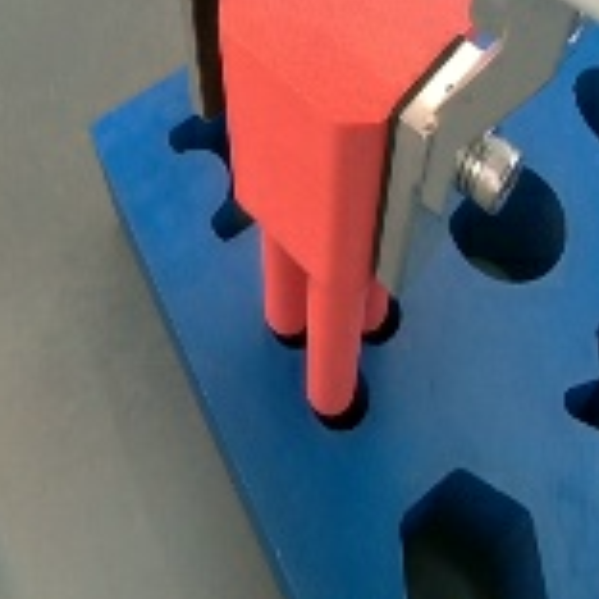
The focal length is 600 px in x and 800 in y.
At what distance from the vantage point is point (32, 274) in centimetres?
27.5

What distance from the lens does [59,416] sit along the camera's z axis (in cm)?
24.6

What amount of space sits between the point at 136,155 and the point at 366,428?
123 millimetres

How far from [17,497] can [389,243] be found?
18.1 centimetres

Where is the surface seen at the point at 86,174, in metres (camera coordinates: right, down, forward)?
(-0.108, -0.047, 0.298)

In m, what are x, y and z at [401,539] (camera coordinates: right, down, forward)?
(0.031, 0.055, 0.185)

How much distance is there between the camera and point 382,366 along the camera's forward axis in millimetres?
198

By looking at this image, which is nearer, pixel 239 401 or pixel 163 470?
pixel 239 401

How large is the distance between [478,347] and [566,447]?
3.5 centimetres

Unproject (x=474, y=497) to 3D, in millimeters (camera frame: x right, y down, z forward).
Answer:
(55, 47, 192)

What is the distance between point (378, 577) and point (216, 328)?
80mm

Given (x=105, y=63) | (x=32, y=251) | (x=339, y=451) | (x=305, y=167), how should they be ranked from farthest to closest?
(x=105, y=63)
(x=32, y=251)
(x=339, y=451)
(x=305, y=167)

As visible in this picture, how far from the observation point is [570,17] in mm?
86

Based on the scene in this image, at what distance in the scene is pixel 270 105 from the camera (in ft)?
0.39

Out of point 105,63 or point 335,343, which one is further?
point 105,63

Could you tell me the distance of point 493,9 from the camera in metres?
0.09

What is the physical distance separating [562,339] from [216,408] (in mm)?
115

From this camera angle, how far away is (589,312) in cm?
20.5

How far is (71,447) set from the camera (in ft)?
0.79

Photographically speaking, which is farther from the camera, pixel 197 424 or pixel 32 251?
pixel 32 251

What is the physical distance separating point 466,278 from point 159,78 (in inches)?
7.67

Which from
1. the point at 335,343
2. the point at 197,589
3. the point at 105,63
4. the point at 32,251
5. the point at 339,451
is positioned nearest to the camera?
the point at 335,343

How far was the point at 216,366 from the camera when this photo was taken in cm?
20.0
